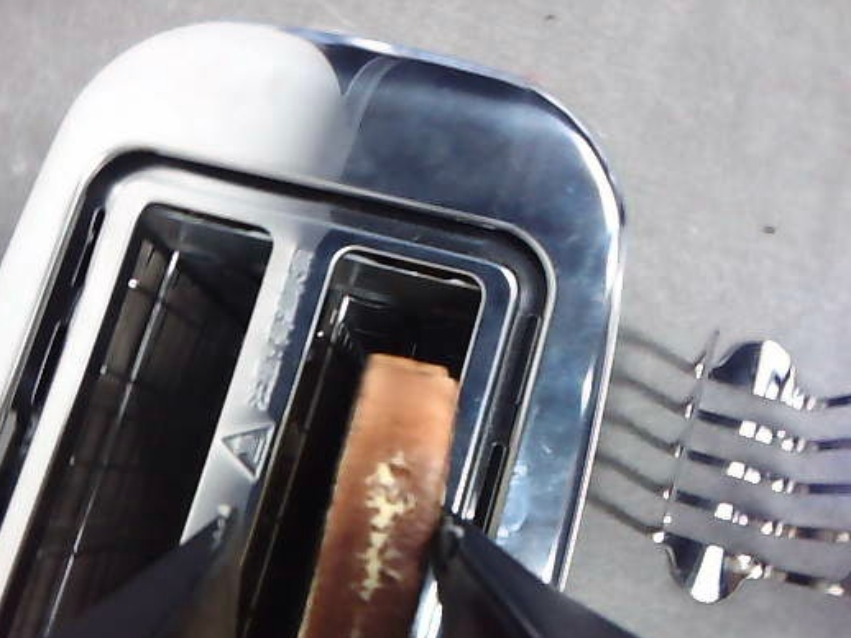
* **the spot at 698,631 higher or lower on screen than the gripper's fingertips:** Lower.
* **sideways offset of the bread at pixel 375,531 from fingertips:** 0.6 cm to the right.
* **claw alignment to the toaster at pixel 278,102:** 1.5 cm to the left, 7.2 cm up.
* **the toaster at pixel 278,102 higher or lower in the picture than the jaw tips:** Higher.
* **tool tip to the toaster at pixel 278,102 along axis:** 9.0 cm.
